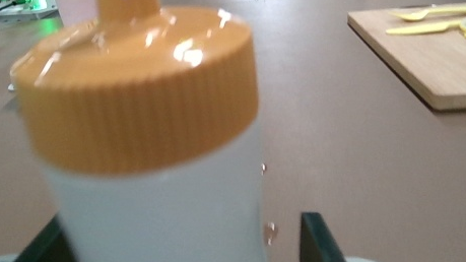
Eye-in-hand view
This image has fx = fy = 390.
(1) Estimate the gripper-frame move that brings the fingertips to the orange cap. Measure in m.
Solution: 0.004 m left, 0.068 m up and 0.090 m back
